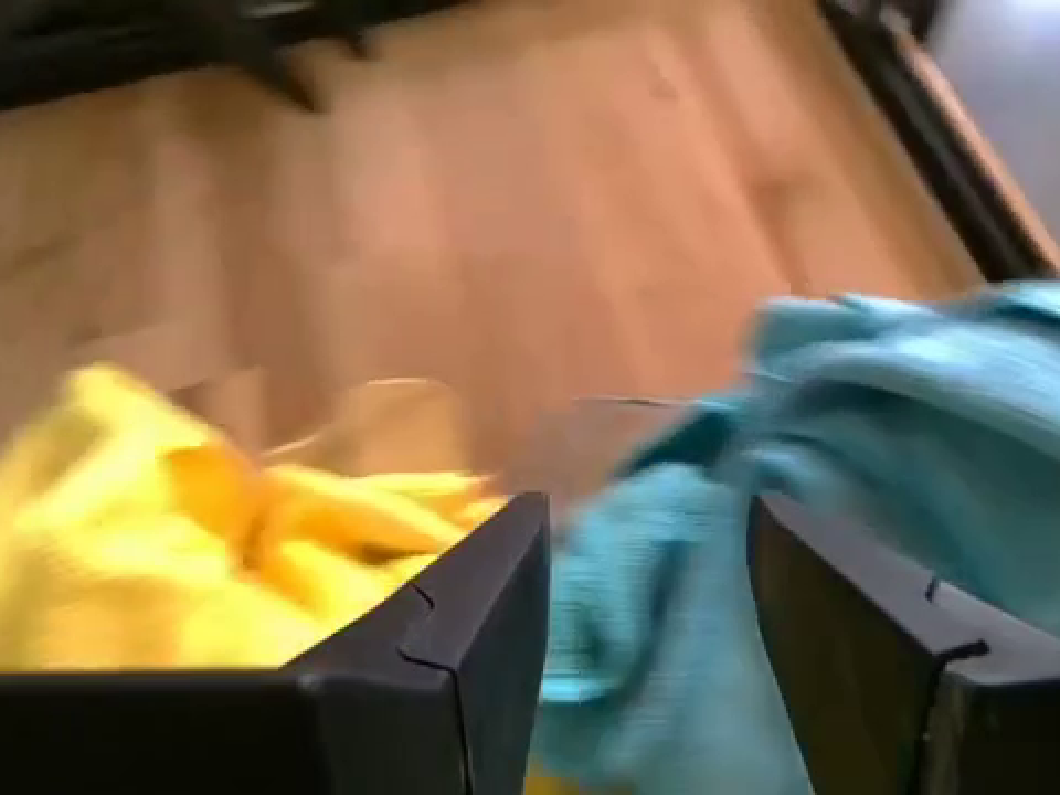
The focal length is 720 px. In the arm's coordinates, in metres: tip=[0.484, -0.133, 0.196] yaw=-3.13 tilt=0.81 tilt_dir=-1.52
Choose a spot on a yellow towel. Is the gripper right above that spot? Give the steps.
Yellow towel: pixel (129, 553)
Going straight down, the gripper lands at: (648, 609)
Error right in the picture ≈ -0.132 m
Error up in the picture ≈ 0.014 m
Picture right, in the arm's axes = (cos(yaw), sin(yaw)) = (cos(-3.13), sin(-3.13)) = (-1.000, -0.012)
Picture up, in the arm's axes = (-sin(yaw), cos(yaw)) = (0.012, -1.000)
Move = error right × picture right + error up × picture up = -0.132 × (-1.000, -0.012) + 0.014 × (0.012, -1.000) = (0.132, -0.012) m
Goal = tip + move = (0.484, -0.133) + (0.132, -0.012) = (0.616, -0.145) m
Distance to move = √(0.132² + (-0.012)²) = 0.133 m
Lined up (within 0.02 m)? 0.133 ≥ 0.02, so no
